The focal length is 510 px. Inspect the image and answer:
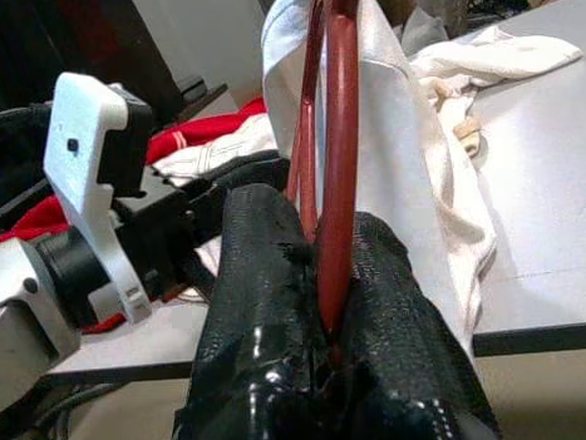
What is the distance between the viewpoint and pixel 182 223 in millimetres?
240

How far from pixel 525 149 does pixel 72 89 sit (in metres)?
0.345

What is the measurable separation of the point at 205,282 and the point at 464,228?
16.0cm

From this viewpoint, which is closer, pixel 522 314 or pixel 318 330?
pixel 318 330

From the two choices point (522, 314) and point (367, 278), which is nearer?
point (367, 278)

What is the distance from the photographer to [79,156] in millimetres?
191

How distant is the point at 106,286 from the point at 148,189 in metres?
0.048

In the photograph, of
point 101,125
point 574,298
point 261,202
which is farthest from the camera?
point 574,298

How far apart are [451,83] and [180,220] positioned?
1.397 feet

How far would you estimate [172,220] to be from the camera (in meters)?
0.235

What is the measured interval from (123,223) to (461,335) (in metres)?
0.165

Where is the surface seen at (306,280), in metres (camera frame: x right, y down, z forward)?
(0.002, 0.008, 0.066)

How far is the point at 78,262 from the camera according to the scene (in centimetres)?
21.4

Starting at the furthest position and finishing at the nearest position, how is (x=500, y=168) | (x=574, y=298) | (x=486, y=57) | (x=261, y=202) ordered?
(x=486, y=57) → (x=500, y=168) → (x=574, y=298) → (x=261, y=202)

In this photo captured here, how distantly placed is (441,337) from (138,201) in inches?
7.43

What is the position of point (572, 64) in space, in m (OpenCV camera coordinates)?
(0.284, -0.158, 0.510)

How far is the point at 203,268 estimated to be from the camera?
245 millimetres

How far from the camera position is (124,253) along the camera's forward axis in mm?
220

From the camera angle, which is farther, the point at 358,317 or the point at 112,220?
the point at 112,220

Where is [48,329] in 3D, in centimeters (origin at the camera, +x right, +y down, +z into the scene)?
(-10.1, 4.5, 20.8)

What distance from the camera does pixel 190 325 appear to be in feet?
1.245

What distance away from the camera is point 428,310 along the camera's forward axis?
6.6 centimetres

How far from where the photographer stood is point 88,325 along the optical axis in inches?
8.83
